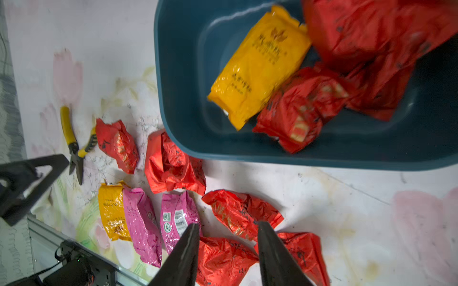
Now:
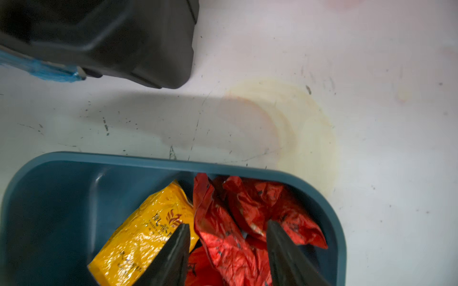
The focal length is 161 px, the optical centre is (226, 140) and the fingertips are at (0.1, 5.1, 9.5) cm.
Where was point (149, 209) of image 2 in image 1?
[255, 32]
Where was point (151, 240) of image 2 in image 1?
[259, 58]
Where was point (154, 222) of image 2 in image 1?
[260, 41]
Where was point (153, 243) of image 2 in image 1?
[261, 61]
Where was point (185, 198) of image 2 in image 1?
[288, 14]
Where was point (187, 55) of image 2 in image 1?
out of view
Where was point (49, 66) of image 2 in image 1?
out of view
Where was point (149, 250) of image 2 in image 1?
[257, 69]
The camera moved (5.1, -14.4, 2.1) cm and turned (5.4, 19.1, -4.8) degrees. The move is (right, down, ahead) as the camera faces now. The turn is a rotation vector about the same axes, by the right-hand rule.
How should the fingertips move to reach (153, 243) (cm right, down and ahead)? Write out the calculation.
Same point in image 1: (261, 61)
Lens distortion: small, but non-square pixels can throw off triangulation
Depth ≈ 14.6 cm
Right of the camera ≈ -6.7 cm
Down from the camera ≈ 8.8 cm
From the fingertips = (right, down, depth) - fingertips = (-6.7, 8.8, 14.6) - (0.1, 5.1, 9.5) = (-6.8, 3.7, 5.1) cm
Between the fingers? no
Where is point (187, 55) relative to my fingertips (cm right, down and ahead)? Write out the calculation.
Same point in image 1: out of view, so can't triangulate
Depth ≈ 14.5 cm
Right of the camera ≈ -3.5 cm
Down from the camera ≈ -7.2 cm
From the fingertips = (right, down, depth) - fingertips = (-3.5, -7.2, 14.5) - (0.1, 5.1, 9.5) = (-3.6, -12.3, 5.0) cm
Between the fingers? no
